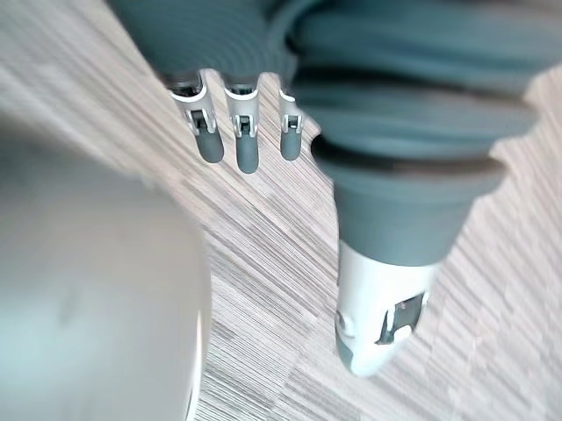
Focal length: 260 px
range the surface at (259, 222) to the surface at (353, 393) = 506 mm
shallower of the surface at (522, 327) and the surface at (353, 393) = the surface at (353, 393)
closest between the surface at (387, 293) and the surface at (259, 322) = the surface at (387, 293)
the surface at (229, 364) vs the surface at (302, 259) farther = the surface at (302, 259)
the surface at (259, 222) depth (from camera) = 607 mm
